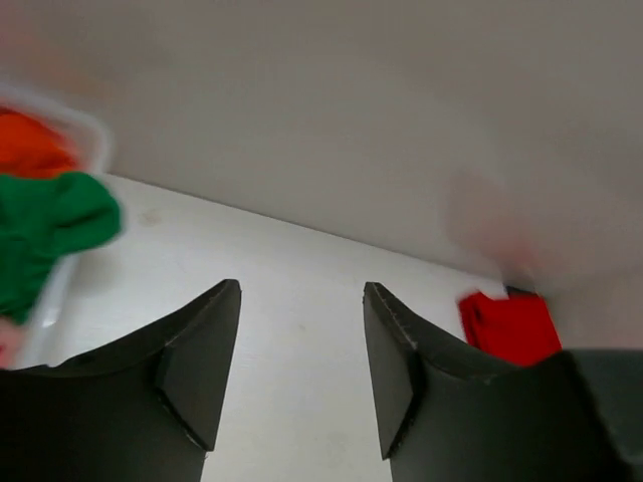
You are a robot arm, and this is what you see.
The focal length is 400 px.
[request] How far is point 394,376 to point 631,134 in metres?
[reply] 0.528
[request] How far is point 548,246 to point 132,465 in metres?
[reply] 0.782
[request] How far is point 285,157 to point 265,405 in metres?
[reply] 0.331
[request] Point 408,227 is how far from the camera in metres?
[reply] 0.677
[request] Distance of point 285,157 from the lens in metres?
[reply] 0.535
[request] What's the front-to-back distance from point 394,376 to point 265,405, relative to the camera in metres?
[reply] 0.428
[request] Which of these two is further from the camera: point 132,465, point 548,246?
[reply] point 548,246
